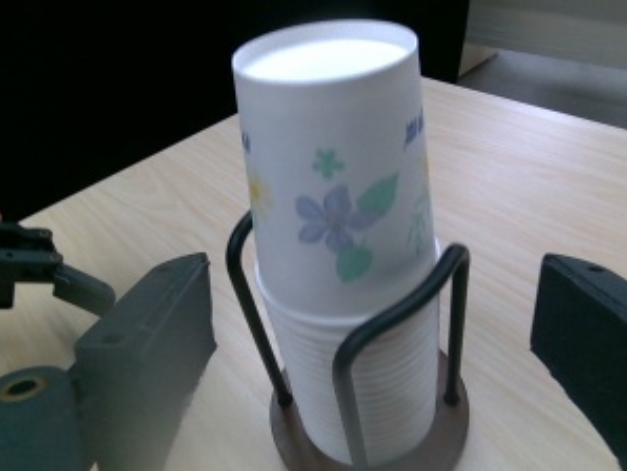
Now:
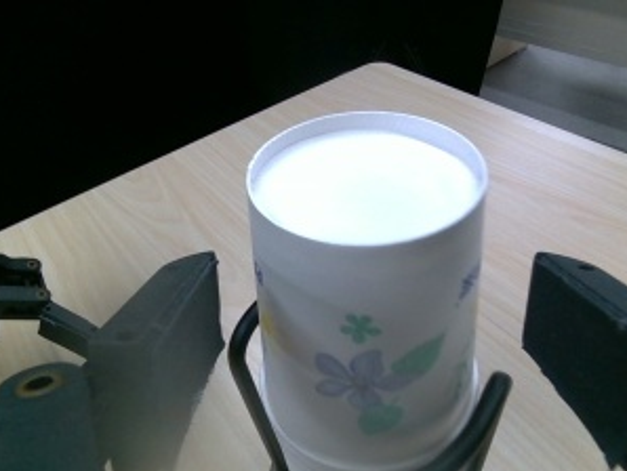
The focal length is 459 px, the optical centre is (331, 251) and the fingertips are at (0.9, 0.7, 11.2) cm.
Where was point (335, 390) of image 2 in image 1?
[314, 234]
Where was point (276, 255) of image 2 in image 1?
[259, 111]
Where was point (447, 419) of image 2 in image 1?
[411, 274]
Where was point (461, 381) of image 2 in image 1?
[421, 236]
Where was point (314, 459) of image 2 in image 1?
[304, 320]
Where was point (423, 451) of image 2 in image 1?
[392, 298]
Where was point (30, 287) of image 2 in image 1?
[44, 251]
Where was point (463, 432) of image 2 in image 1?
[425, 281]
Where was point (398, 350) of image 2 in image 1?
[360, 185]
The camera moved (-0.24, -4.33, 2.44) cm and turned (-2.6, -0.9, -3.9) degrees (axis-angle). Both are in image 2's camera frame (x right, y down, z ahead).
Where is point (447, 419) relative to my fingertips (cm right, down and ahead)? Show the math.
In image 1: (411, 274)
Lens distortion: small
With the camera's turn undone = (411, 274) rotated by (2.6, 0.9, 3.9) degrees = (417, 259)
Disparity in y = 259 - 419 = -160 px
Pixels from centre = 259 - 251 = 8 px
Depth = (focal length * move down - pixels from centre * move ahead) / disparity = (459 * (-4.33) - 8 * 2.44) / (-160) = (-1987.47 - 19.52) / (-160) = -2006.99 / (-160) = 12.5 cm
Right of the camera = (x - centre x) * depth / focal length = (447 - 331) * 12.5 / 459 = 3.2 cm
Down from the camera = (y - centre y) * depth / focal length = (419 - 251) * 12.5 / 459 = 4.6 cm
Offset = (right, down, depth) - fingertips = (3.2, 4.6, 12.5) - (0.9, 0.7, 11.2) = (2.3, 3.9, 1.3) cm
Between the fingers? no
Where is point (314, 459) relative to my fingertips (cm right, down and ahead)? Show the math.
In image 1: (304, 320)
Lens distortion: small
With the camera's turn undone = (304, 320) rotated by (2.6, 0.9, 3.9) degrees = (307, 297)
Disparity in y = 297 - 459 = -162 px
Pixels from centre = 297 - 251 = 46 px
Depth = (focal length * move down - pixels from centre * move ahead) / disparity = (459 * (-4.33) - 46 * 2.44) / (-162) = (-1987.47 - 112.24) / (-162) = -2099.71 / (-162) = 13.0 cm
Right of the camera = (x - centre x) * depth / focal length = (314 - 331) * 13.0 / 459 = -0.5 cm
Down from the camera = (y - centre y) * depth / focal length = (459 - 251) * 13.0 / 459 = 5.9 cm
Offset = (right, down, depth) - fingertips = (-0.5, 5.9, 13.0) - (0.9, 0.7, 11.2) = (-1.4, 5.2, 1.8) cm
Between the fingers? no
